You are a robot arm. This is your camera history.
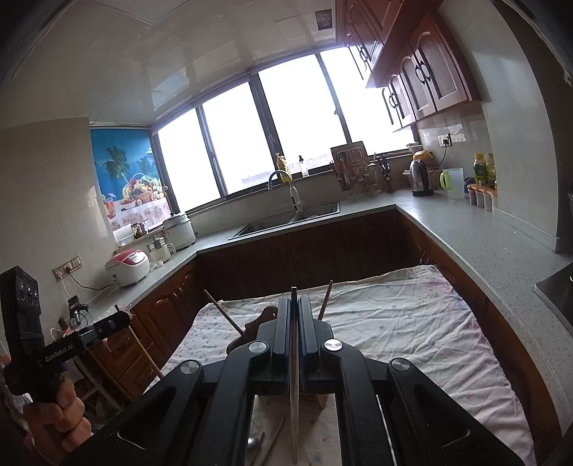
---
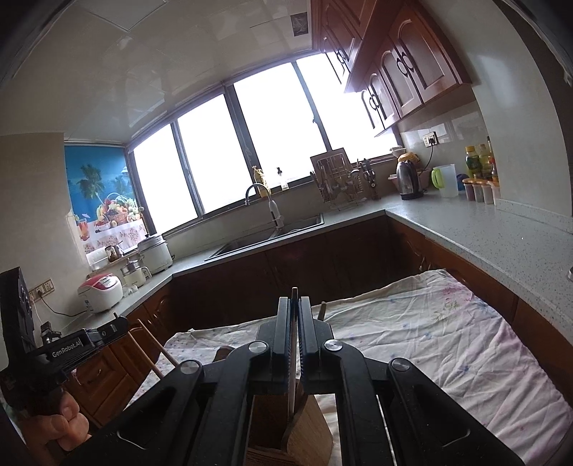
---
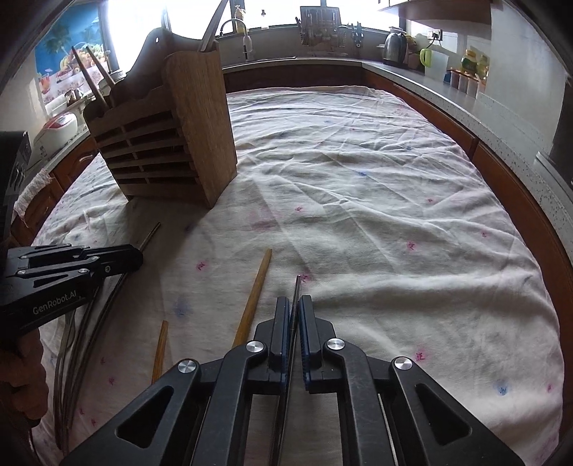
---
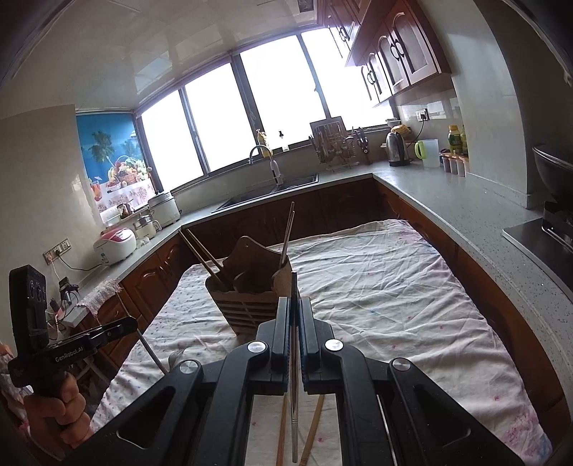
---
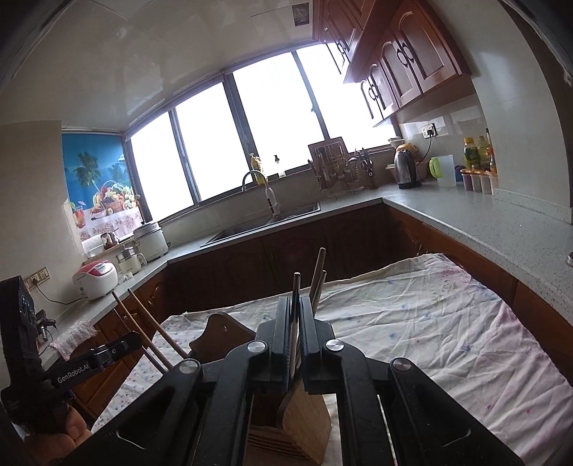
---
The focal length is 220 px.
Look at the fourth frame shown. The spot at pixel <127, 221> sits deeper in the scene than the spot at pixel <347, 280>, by 4 feet.
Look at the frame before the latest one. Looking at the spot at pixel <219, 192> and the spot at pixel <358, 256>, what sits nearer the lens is the spot at pixel <358, 256>.
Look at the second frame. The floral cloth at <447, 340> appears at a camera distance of 1 foot.
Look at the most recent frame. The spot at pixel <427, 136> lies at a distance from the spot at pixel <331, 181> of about 3 feet.
